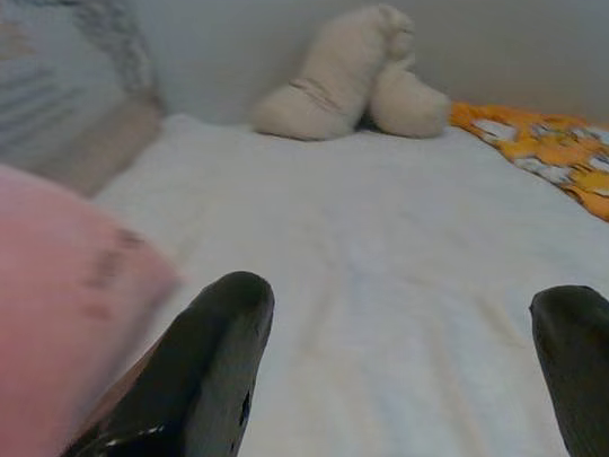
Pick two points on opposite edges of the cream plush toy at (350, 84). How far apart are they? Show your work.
Actual span ~ 27.0 cm
Endpoints: (349, 11), (351, 132)
Apparent span = sqrt((351 - 349)**2 + (132 - 11)**2) = 121 px
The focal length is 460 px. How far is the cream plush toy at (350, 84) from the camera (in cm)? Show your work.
Depth = focal length * actual span / apparent span = 460 * 27.0 / 121 = 102.6 cm
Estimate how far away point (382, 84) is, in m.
1.050
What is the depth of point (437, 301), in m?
0.473
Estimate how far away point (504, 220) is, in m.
0.681
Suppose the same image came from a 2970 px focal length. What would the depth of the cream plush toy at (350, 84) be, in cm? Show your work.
Depth = focal length * actual span / apparent span = 2970 * 27.0 / 121 = 662.7 cm
